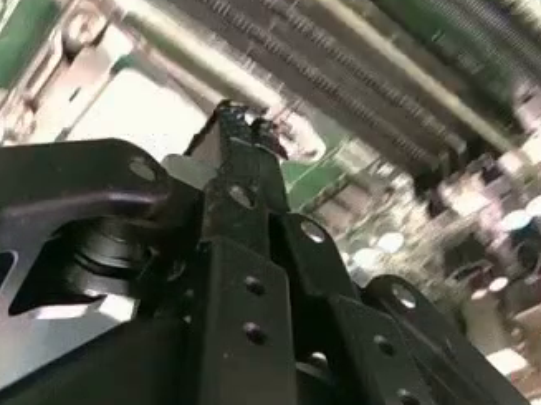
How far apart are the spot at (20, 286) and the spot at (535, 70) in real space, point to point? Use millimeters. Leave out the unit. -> 145
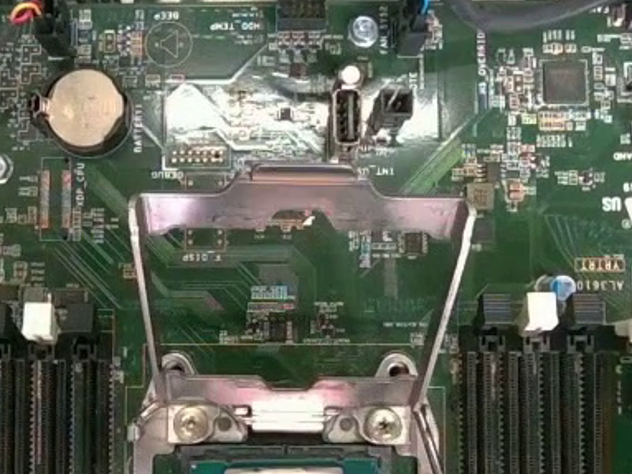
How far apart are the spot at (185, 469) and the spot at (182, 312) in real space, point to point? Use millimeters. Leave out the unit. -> 39
